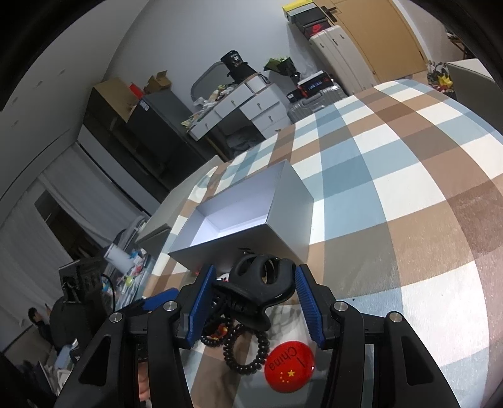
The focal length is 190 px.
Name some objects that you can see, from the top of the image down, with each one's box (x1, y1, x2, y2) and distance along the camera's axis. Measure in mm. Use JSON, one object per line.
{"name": "cardboard box", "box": [143, 71, 172, 94], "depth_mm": 1696}
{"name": "white drawer desk", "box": [189, 74, 291, 141], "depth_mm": 1489}
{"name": "cardboard box", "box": [94, 78, 138, 122], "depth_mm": 1693}
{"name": "silver suitcase", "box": [287, 83, 347, 123], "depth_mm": 1220}
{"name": "black cabinet", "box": [127, 89, 215, 189], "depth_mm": 1706}
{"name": "cardboard box", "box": [169, 160, 314, 273], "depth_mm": 277}
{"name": "black bead bracelet", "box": [201, 317, 233, 347], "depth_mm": 173}
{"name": "black bead bracelet", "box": [223, 324, 269, 375], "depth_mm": 124}
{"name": "red round China badge", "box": [264, 341, 314, 393], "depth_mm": 108}

